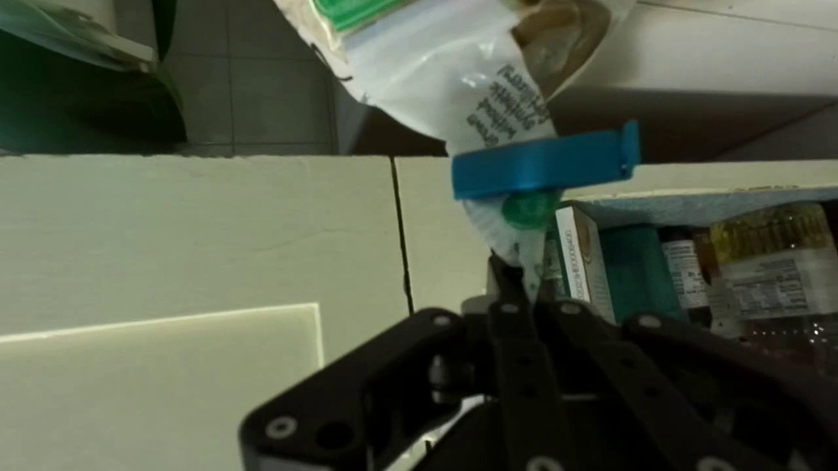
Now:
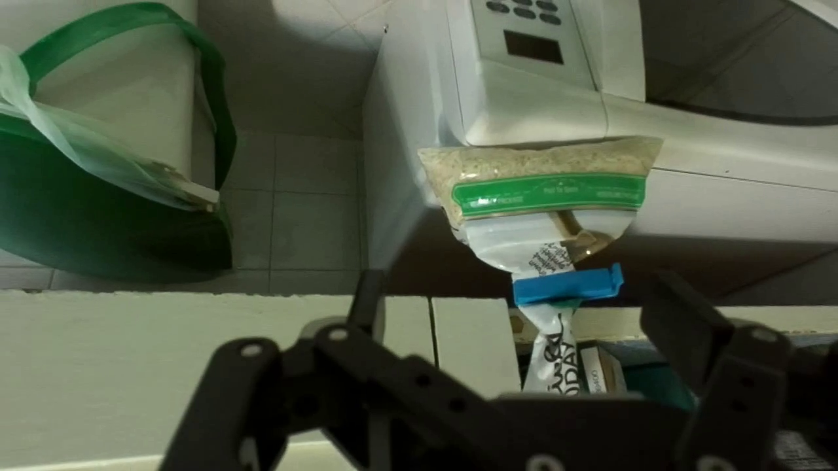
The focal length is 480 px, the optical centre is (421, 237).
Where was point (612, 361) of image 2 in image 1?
[588, 223]
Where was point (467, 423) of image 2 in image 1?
on the gripper
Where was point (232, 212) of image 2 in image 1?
[180, 78]
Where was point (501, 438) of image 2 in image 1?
on the gripper
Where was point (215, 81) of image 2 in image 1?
out of view
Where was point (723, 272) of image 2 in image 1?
[711, 132]
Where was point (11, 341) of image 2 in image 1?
out of view
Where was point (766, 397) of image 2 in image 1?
on the gripper
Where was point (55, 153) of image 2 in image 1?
out of view
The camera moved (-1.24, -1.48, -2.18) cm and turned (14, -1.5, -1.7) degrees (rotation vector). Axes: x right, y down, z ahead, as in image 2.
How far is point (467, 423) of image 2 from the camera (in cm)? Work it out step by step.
Match in image 1: it moves with the camera, so can't triangulate
Depth ≈ 7.9 cm
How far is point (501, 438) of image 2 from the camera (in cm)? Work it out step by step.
Match in image 1: it moves with the camera, so can't triangulate
Depth ≈ 7.4 cm
